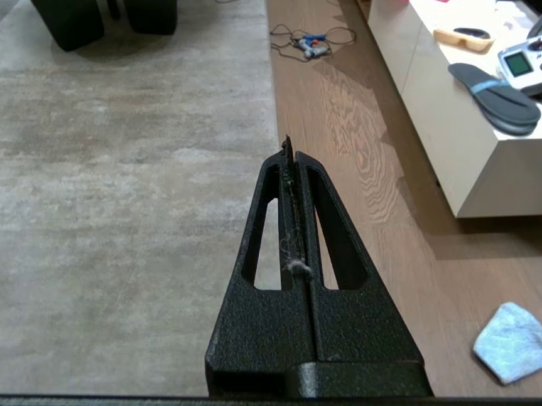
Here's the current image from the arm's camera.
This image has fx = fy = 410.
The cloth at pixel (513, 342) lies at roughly 0.95 meters from the camera.
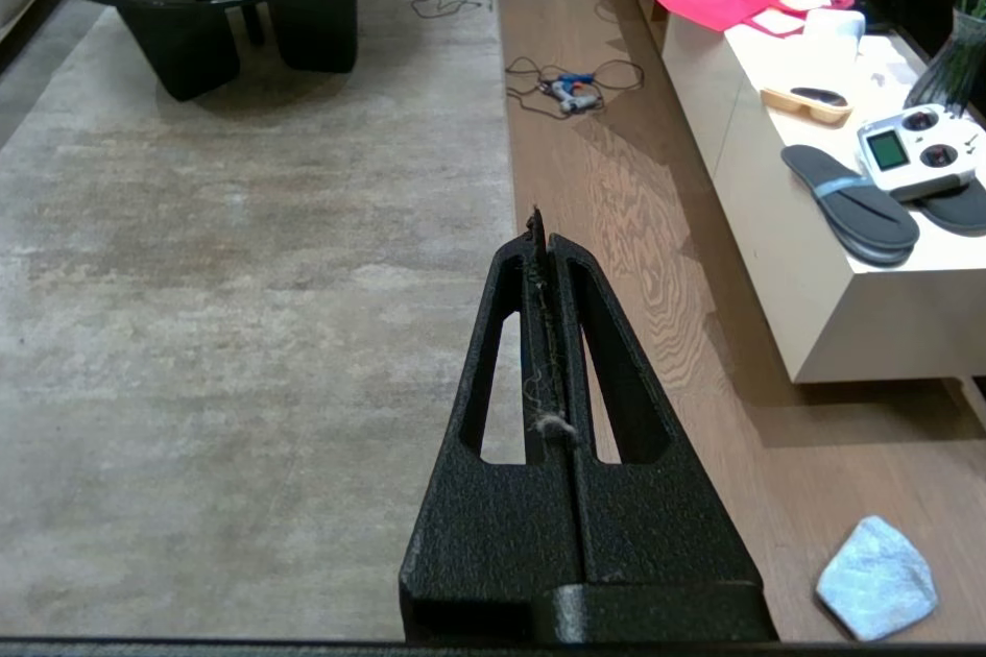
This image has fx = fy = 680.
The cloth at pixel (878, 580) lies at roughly 1.03 meters from the camera.
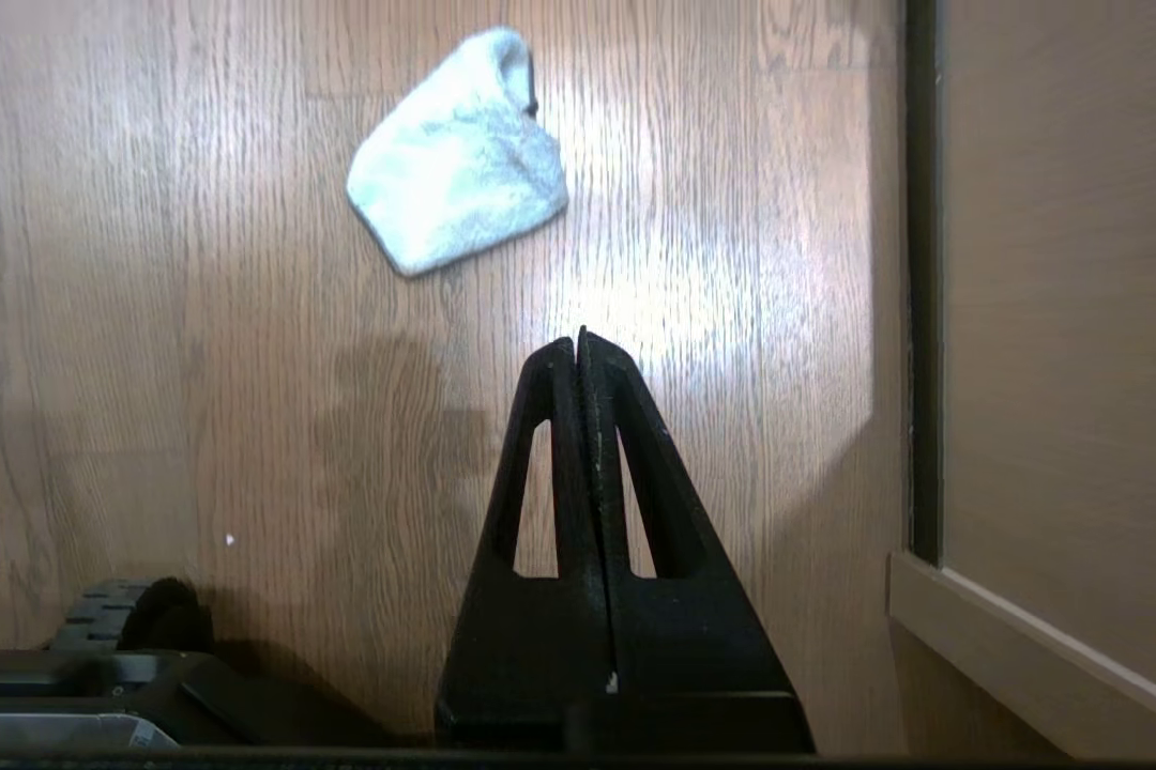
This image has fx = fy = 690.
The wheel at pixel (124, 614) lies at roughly 0.50 meters from the camera.
